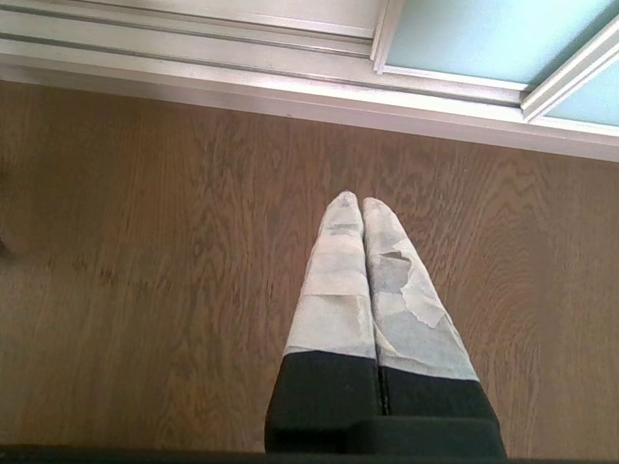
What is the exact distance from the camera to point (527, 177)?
2.055 ft

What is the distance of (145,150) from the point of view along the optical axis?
62.9 centimetres

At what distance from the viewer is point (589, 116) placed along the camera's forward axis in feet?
1.72

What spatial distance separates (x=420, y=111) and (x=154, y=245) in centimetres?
41.3

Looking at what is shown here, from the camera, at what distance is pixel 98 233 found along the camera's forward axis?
2.017ft

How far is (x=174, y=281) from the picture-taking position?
608mm

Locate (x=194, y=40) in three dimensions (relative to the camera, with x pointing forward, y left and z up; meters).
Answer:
(0.575, 0.153, 0.255)

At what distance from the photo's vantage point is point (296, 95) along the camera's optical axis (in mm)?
584

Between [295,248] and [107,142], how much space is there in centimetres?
31.4

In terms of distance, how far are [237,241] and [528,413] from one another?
0.48m

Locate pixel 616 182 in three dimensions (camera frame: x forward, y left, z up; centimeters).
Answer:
(63.0, -46.1, 7.4)

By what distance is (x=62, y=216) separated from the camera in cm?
61.7

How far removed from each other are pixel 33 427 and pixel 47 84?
0.48 metres

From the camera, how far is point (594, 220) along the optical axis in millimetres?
625

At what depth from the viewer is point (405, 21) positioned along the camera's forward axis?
1.470 feet

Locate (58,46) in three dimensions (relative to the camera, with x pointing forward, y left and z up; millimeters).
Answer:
(574, 333, 246)

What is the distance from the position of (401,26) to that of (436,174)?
0.23 metres

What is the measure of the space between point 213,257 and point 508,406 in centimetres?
46.9
